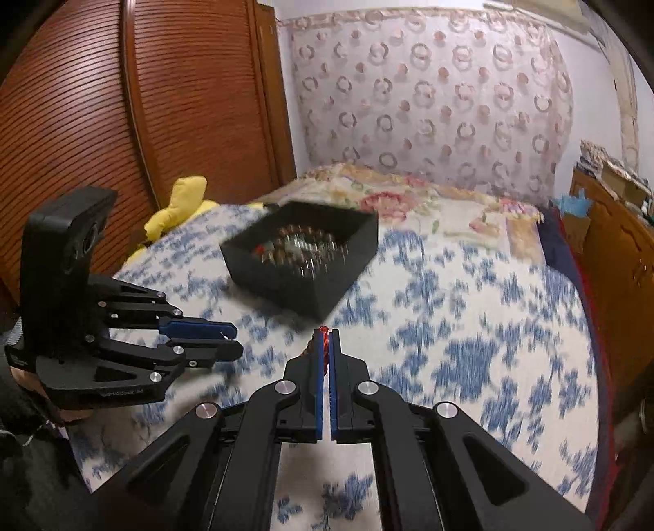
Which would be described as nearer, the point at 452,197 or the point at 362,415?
the point at 362,415

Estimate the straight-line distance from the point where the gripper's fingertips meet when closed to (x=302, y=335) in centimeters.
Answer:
9.8

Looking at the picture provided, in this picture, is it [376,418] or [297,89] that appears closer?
[376,418]

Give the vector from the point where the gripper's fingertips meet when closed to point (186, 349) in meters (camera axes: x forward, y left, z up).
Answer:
(0.012, 0.092, -0.012)

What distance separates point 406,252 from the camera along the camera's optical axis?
303mm

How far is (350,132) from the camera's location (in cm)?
188.6

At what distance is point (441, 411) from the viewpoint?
0.208 ft

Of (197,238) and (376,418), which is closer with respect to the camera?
(376,418)

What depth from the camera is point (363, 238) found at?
25.4cm

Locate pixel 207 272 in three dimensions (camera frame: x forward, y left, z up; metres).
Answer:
(0.317, 0.161, 0.005)

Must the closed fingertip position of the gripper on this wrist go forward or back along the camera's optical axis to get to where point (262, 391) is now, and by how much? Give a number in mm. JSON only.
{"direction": "back", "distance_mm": 54}

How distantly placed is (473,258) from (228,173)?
3.640ft

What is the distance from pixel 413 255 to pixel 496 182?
188.6cm

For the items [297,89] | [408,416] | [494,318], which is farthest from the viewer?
[297,89]

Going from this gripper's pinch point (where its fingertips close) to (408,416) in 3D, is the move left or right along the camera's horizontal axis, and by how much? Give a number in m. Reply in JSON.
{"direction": "right", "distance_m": 0.024}

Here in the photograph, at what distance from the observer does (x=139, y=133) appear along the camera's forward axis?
1.973ft

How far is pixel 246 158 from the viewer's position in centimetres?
113.1

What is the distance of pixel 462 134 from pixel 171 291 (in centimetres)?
202.3

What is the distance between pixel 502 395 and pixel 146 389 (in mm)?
241

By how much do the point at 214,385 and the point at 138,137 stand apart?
0.92 metres

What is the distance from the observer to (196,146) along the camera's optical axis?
0.85 m

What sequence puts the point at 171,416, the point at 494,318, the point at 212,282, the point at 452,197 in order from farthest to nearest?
1. the point at 452,197
2. the point at 212,282
3. the point at 494,318
4. the point at 171,416

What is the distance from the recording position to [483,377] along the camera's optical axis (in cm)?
16.2

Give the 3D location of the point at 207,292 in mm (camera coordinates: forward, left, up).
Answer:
(284, 144, -20)

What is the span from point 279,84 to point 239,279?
86.75 inches

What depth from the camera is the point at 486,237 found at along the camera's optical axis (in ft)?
2.65

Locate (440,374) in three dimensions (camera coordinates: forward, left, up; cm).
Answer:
(17.3, -9.1, -7.8)
